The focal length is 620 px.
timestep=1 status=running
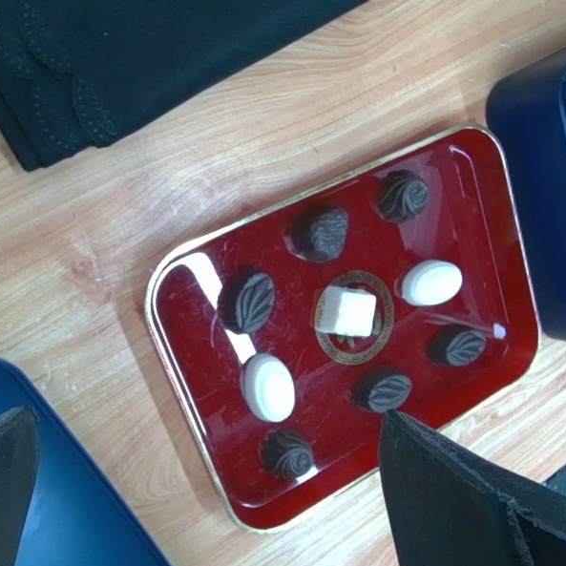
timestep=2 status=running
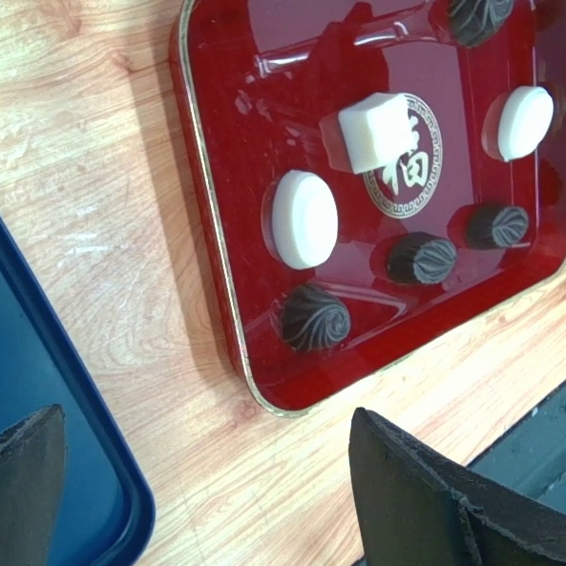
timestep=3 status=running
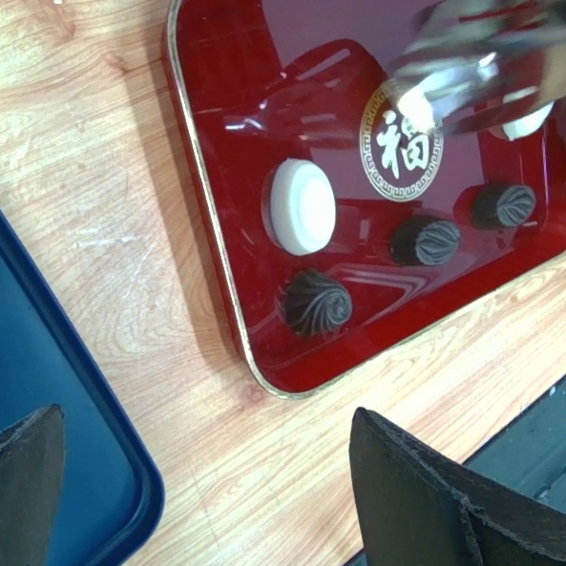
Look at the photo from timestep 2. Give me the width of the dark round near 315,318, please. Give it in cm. 2.8
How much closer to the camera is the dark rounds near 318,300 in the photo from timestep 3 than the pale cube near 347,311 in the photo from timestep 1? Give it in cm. 8.4
